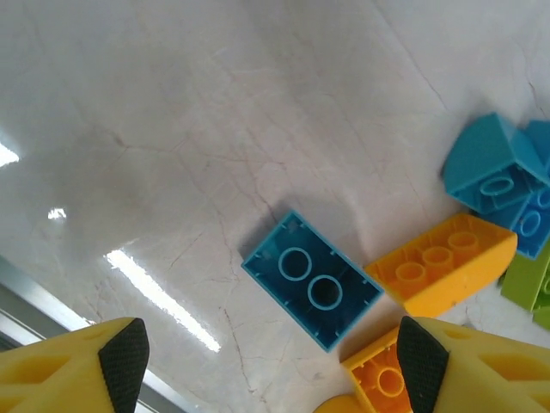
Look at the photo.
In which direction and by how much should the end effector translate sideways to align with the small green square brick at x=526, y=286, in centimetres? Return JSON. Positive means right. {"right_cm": 14.7}
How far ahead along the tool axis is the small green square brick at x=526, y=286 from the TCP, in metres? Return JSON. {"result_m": 0.084}
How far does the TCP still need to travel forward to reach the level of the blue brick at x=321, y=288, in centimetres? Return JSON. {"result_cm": 3.8}
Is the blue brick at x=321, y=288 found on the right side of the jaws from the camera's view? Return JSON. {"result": true}
